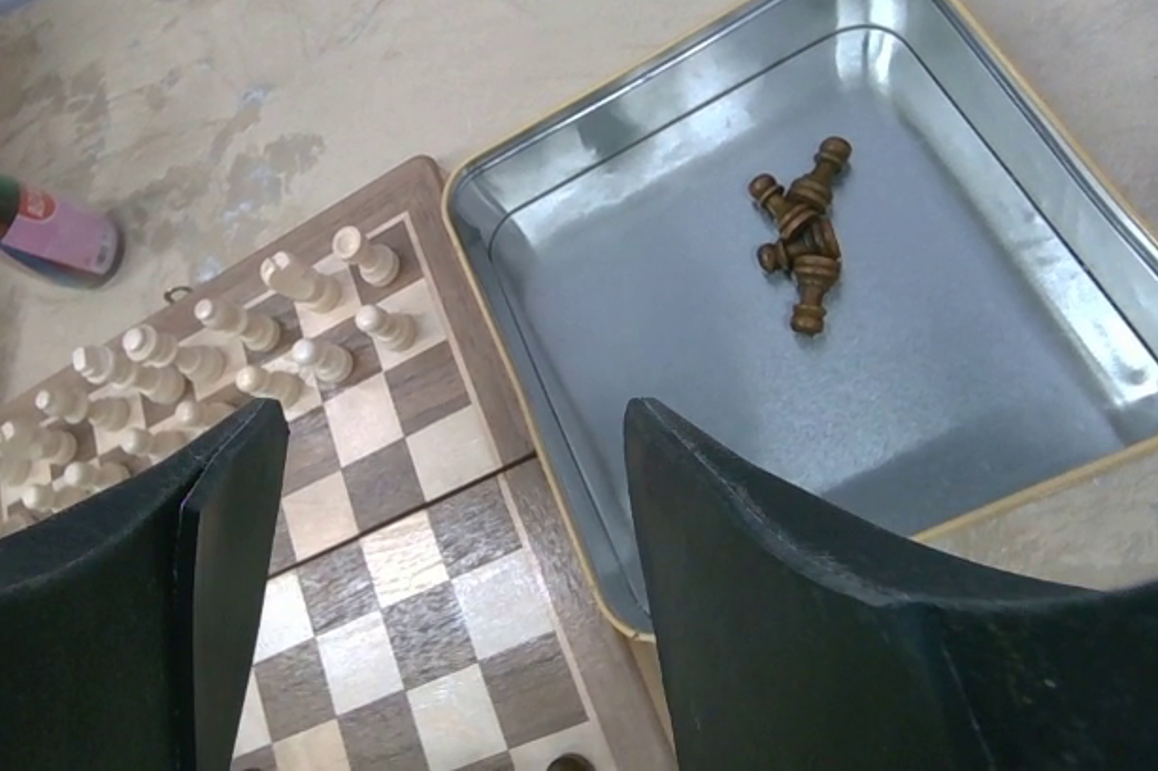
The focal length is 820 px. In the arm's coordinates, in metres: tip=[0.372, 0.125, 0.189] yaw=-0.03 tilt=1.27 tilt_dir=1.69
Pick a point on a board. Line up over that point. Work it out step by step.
Board: at (410, 430)
Going straight down, the gripper lands at: (662, 519)
Error right in the image ≈ -0.090 m
Error up in the image ≈ 0.036 m
Image right, in the arm's axes = (cos(yaw), sin(yaw)) = (cos(-0.03), sin(-0.03)) = (1.000, -0.030)
Image up, in the arm's axes = (-sin(yaw), cos(yaw)) = (0.030, 1.000)
Move = error right × image right + error up × image up = -0.090 × (1.000, -0.030) + 0.036 × (0.030, 1.000) = (-0.089, 0.039) m
New position = tip + move = (0.372, 0.125) + (-0.089, 0.039) = (0.283, 0.164) m
Distance to move = √((-0.089)² + 0.039²) = 0.097 m
Lined up already (within 0.02 m)? 0.097 ≥ 0.02, so no
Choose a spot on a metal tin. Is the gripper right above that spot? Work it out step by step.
Metal tin: at (1026, 345)
Going straight down, the gripper lands at: (662, 519)
Error right in the image ≈ 0.123 m
Error up in the image ≈ 0.049 m
Image right, in the arm's axes = (cos(yaw), sin(yaw)) = (cos(-0.03), sin(-0.03)) = (1.000, -0.030)
Image up, in the arm's axes = (-sin(yaw), cos(yaw)) = (0.030, 1.000)
Move = error right × image right + error up × image up = 0.123 × (1.000, -0.030) + 0.049 × (0.030, 1.000) = (0.124, 0.045) m
New position = tip + move = (0.372, 0.125) + (0.124, 0.045) = (0.496, 0.170) m
Distance to move = √(0.124² + 0.045²) = 0.132 m
Lined up (within 0.02 m)? 0.132 ≥ 0.02, so no
